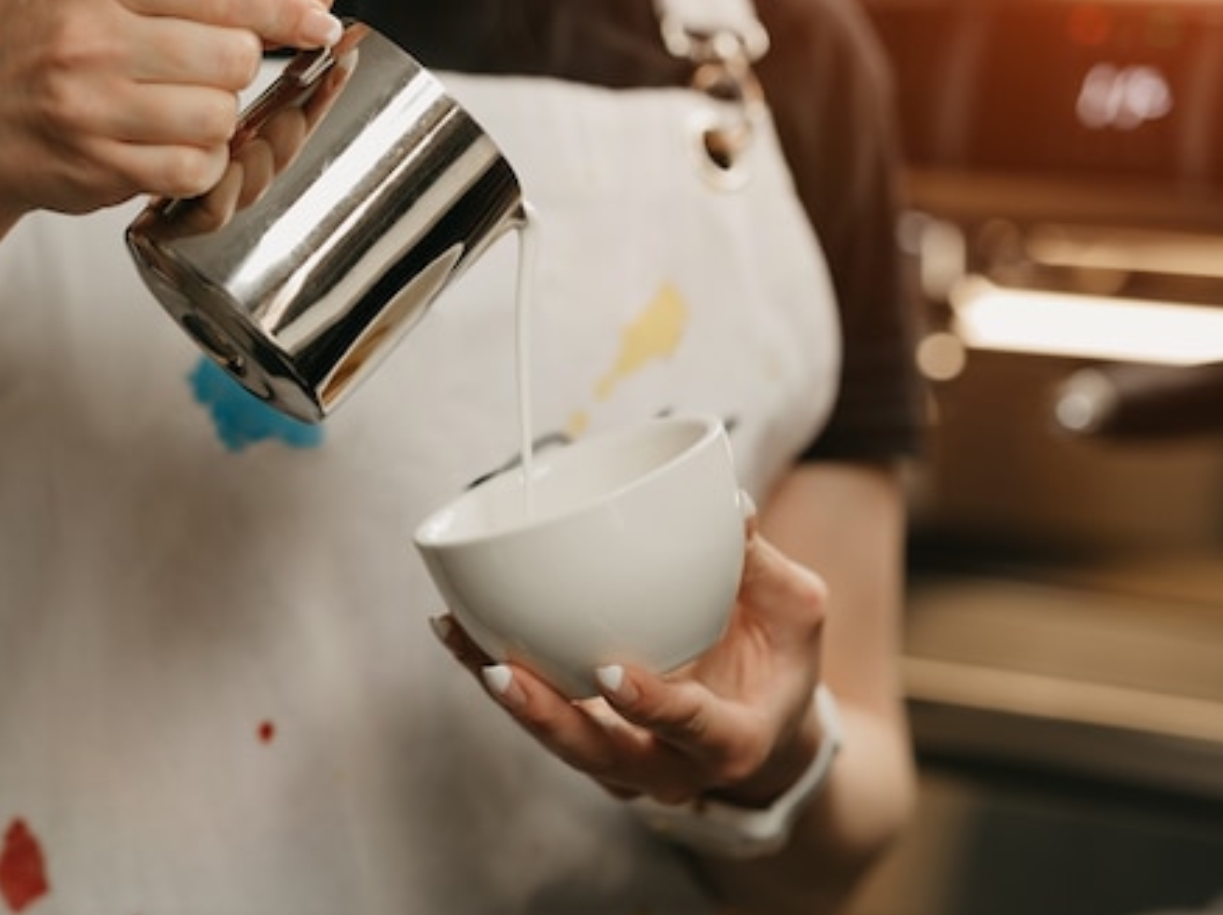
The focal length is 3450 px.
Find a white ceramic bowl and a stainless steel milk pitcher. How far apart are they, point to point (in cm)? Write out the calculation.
White ceramic bowl: pixel (597, 552), depth ~ 99.8 cm
Stainless steel milk pitcher: pixel (328, 222), depth ~ 100.4 cm
Difference across the image ~ 12.3 cm
Depth difference = 100.4 - 99.8 = 0.6 cm
Total distance = sqrt(difference across the image**2 + depth difference**2) = sqrt(12.3**2 + 0.6**2) = 12.3 cm
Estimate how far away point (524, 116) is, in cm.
123.8
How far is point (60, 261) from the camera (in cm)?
115.0
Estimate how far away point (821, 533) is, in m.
1.299
